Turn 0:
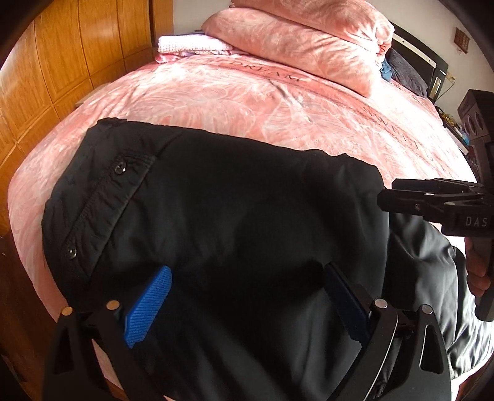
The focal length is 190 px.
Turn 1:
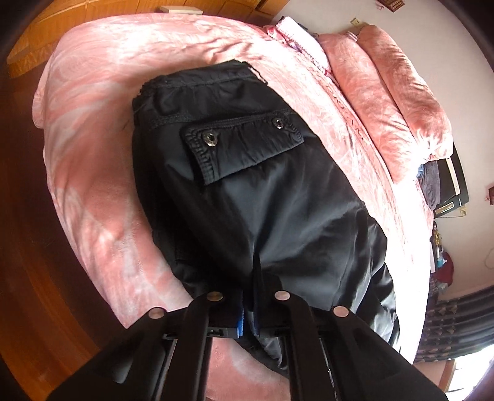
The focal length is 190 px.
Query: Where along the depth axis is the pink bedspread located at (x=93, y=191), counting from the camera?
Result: 112 millimetres.
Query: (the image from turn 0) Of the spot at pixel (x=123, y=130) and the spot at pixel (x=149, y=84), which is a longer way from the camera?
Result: The spot at pixel (x=149, y=84).
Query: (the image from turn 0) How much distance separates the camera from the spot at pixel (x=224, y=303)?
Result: 107 millimetres.
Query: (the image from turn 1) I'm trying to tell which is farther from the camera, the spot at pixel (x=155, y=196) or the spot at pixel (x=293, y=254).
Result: The spot at pixel (x=293, y=254).
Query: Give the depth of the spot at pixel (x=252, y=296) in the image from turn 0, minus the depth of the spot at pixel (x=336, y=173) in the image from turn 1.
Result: -98 millimetres.
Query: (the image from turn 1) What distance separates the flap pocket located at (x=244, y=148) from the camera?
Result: 141 millimetres.
